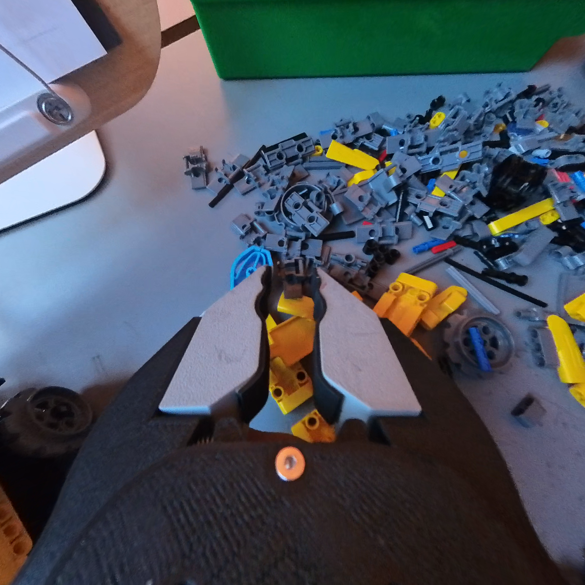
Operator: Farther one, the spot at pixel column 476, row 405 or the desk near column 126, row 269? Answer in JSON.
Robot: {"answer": "desk near column 126, row 269"}
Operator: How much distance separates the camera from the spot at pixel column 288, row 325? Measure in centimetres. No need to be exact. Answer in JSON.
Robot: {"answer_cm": 15}
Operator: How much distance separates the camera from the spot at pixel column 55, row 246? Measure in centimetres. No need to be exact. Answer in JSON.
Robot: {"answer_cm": 17}
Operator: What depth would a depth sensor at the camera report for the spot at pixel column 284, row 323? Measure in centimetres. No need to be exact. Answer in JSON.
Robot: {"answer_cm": 15}
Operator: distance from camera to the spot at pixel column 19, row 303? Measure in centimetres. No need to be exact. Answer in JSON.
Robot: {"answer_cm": 16}
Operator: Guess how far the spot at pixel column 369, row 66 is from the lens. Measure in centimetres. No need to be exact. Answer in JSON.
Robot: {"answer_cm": 20}
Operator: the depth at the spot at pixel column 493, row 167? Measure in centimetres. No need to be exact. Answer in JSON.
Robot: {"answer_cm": 18}
